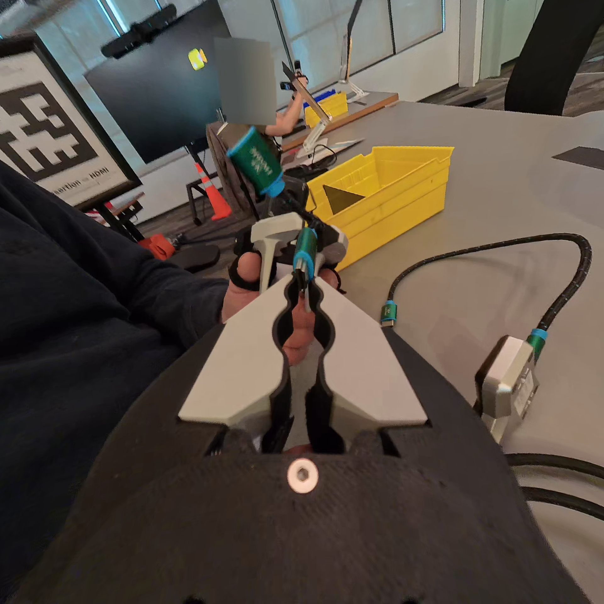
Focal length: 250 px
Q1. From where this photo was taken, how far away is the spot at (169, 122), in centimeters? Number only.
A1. 310.0

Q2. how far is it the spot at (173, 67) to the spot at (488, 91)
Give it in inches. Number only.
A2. 156.4

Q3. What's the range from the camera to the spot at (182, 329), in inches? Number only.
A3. 12.1

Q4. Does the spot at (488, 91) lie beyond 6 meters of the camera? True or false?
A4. false

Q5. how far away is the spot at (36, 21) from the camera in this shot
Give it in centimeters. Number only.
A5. 321.0

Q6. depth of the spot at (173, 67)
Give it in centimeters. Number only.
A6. 281.3

